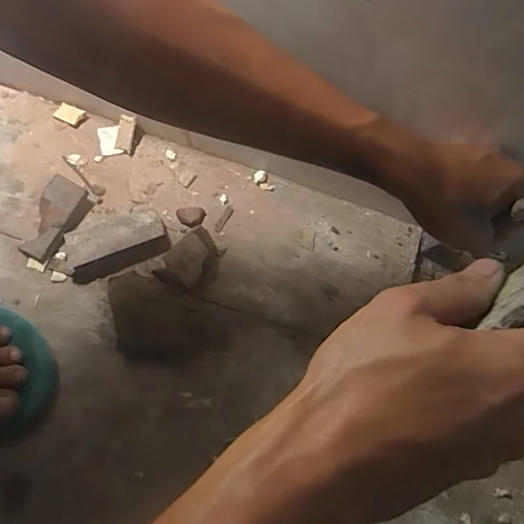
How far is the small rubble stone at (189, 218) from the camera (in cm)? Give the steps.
Opposite edges: (175, 214), (206, 214)
Actual size ≈ 3.0 cm
Size in the image = 206 - 175 = 31 px
Focal length ≈ 460 px
Distance from the camera = focal length × actual size / size in the image = 460 × 3.0 / 31 = 44.5 cm
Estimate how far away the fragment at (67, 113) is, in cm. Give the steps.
Opposite edges: (57, 108), (82, 120)
Actual size ≈ 2.9 cm
Size in the image = √((82 - 57)² + (120 - 108)²) = 28 px
Distance from the camera = focal length × actual size / size in the image = 460 × 2.9 / 28 = 47.6 cm
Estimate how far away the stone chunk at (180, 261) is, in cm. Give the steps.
Opposite edges: (203, 227), (167, 282)
Actual size ≈ 6.1 cm
Size in the image = √((203 - 167)² + (282 - 227)²) = 66 px
Distance from the camera = focal length × actual size / size in the image = 460 × 6.1 / 66 = 42.5 cm
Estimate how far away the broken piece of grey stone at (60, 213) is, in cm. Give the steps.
Opposite edges: (78, 184), (25, 255)
Actual size ≈ 8.4 cm
Size in the image = √((78 - 25)² + (255 - 184)²) = 89 px
Distance from the camera = focal length × actual size / size in the image = 460 × 8.4 / 89 = 43.4 cm
